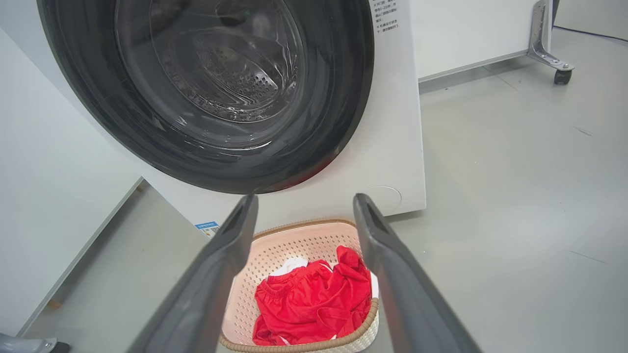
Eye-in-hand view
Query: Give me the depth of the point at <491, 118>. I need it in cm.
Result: 76.2
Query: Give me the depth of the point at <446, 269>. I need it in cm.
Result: 48.7
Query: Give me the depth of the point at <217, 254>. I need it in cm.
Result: 8.1
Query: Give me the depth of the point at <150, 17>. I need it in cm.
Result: 36.1
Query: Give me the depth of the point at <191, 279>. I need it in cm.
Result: 7.1
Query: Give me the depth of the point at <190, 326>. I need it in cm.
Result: 6.0
